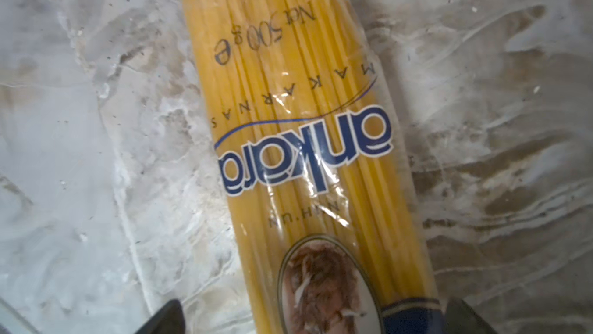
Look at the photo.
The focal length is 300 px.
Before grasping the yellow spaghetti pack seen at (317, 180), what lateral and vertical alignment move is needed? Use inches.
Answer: Move the gripper 0.1 inches to the right and 1.0 inches up.
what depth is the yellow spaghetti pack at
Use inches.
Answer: Its depth is about 4.4 inches.
